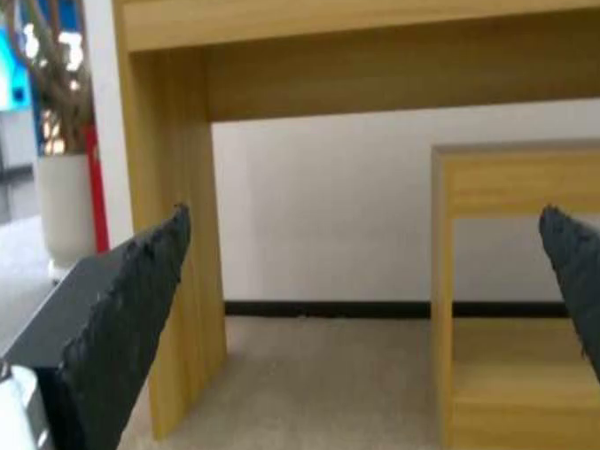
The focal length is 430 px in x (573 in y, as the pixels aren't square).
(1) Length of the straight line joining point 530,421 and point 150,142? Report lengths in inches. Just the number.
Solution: 36.5
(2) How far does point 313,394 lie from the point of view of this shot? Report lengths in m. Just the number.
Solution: 1.115
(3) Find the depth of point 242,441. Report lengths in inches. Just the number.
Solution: 38.5
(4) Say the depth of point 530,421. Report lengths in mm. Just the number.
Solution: 831
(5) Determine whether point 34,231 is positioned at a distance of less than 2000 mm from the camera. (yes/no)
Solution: No
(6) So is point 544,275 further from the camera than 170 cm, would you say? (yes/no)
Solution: No
